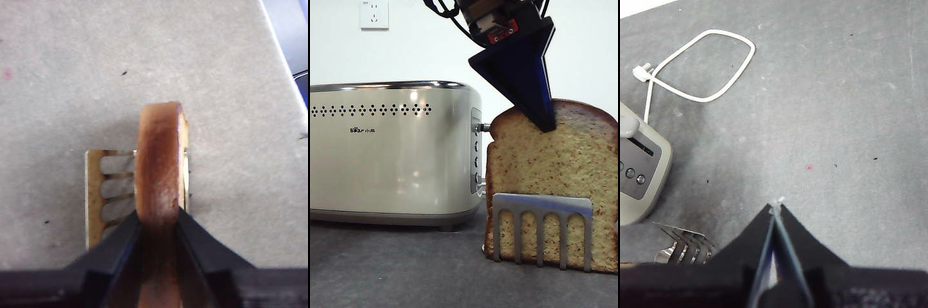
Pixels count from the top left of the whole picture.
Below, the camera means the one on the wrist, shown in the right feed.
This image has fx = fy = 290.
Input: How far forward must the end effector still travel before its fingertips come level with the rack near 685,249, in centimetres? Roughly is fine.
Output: 21 cm
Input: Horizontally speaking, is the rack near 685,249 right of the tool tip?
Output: No
